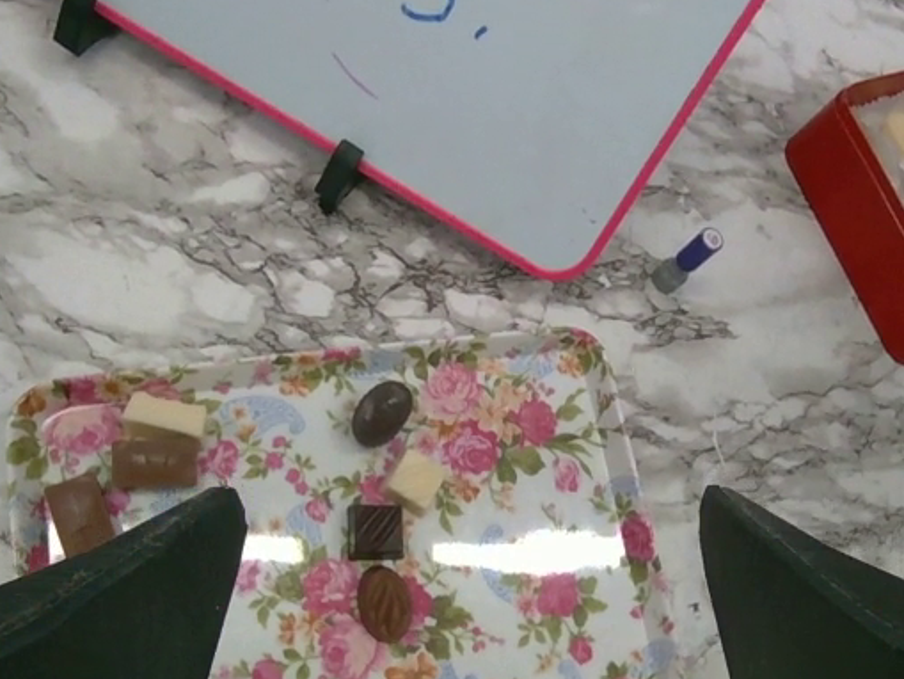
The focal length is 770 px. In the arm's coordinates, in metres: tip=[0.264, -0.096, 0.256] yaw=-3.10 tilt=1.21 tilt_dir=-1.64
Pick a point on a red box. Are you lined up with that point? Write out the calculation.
Red box: at (862, 214)
Spot straight below the gripper: (338, 599)
Error right in the picture: about 0.312 m
Error up in the picture: about 0.244 m
Picture right, in the arm's axes = (cos(yaw), sin(yaw)) = (cos(-3.10), sin(-3.10)) = (-0.999, -0.042)
Picture up, in the arm's axes = (-sin(yaw), cos(yaw)) = (0.042, -0.999)
Move = error right * picture right + error up * picture up = 0.312 * (-0.999, -0.042) + 0.244 * (0.042, -0.999) = (-0.301, -0.257) m
New position = tip + move = (0.264, -0.096) + (-0.301, -0.257) = (-0.037, -0.353) m
Distance to move = sqrt((-0.301)^2 + (-0.257)^2) = 0.396 m
Lined up (within 0.02 m)? 0.396 >= 0.02, so no
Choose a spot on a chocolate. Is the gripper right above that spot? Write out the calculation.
Chocolate: at (386, 406)
Spot straight below the gripper: (338, 599)
Error right in the picture: about 0.015 m
Error up in the picture: about 0.089 m
Picture right, in the arm's axes = (cos(yaw), sin(yaw)) = (cos(-3.10), sin(-3.10)) = (-0.999, -0.042)
Picture up, in the arm's axes = (-sin(yaw), cos(yaw)) = (0.042, -0.999)
Move = error right * picture right + error up * picture up = 0.015 * (-0.999, -0.042) + 0.089 * (0.042, -0.999) = (-0.011, -0.090) m
New position = tip + move = (0.264, -0.096) + (-0.011, -0.090) = (0.253, -0.186) m
Distance to move = sqrt((-0.011)^2 + (-0.090)^2) = 0.091 m
Lined up (within 0.02 m)? 0.091 >= 0.02, so no
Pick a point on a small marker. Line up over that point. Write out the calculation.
Small marker: at (668, 276)
Spot straight below the gripper: (338, 599)
Error right in the picture: about 0.181 m
Error up in the picture: about 0.190 m
Picture right, in the arm's axes = (cos(yaw), sin(yaw)) = (cos(-3.10), sin(-3.10)) = (-0.999, -0.042)
Picture up, in the arm's axes = (-sin(yaw), cos(yaw)) = (0.042, -0.999)
Move = error right * picture right + error up * picture up = 0.181 * (-0.999, -0.042) + 0.190 * (0.042, -0.999) = (-0.173, -0.197) m
New position = tip + move = (0.264, -0.096) + (-0.173, -0.197) = (0.091, -0.293) m
Distance to move = sqrt((-0.173)^2 + (-0.197)^2) = 0.262 m
Lined up before moving (within 0.02 m)? 0.262 >= 0.02, so no
